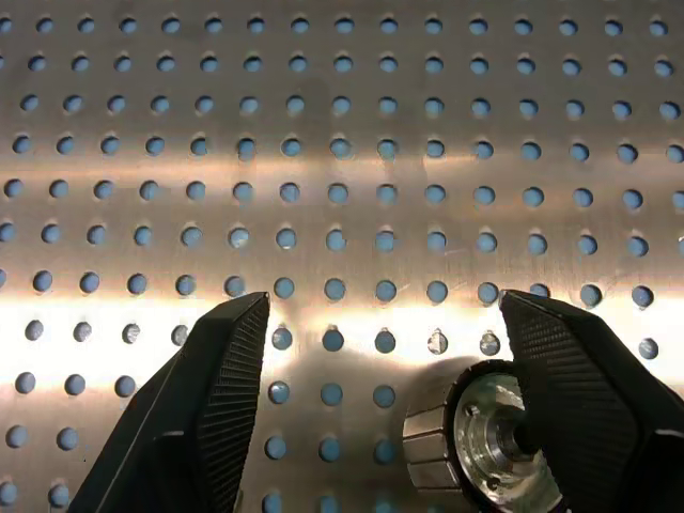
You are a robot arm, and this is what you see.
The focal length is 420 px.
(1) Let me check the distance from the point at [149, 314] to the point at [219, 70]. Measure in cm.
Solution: 10.1 centimetres
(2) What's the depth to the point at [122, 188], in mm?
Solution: 157 millimetres
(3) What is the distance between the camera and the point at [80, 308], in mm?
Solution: 144 millimetres
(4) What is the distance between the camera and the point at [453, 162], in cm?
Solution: 15.8 centimetres
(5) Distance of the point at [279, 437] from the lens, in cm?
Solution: 13.4 centimetres
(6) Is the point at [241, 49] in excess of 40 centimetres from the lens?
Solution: no
